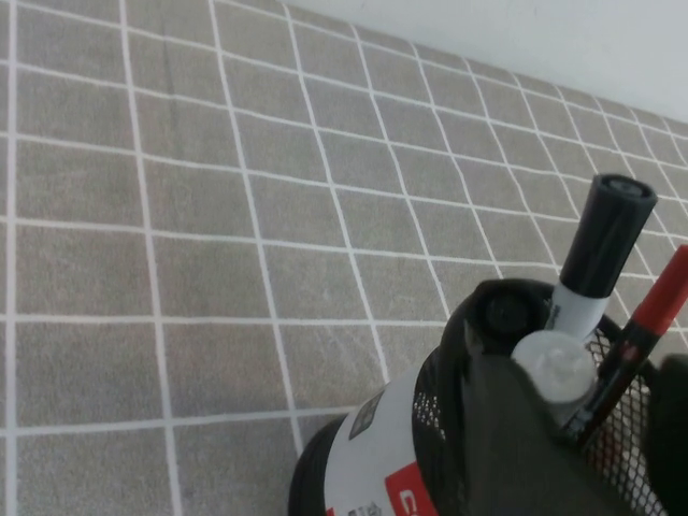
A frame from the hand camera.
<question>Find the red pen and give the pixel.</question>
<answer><656, 306></answer>
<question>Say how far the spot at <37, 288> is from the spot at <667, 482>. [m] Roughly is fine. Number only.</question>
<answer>0.20</answer>
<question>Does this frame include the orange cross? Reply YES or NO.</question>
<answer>NO</answer>
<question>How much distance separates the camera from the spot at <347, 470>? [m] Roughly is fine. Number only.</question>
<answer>0.19</answer>
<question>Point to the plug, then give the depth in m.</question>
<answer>not in view</answer>
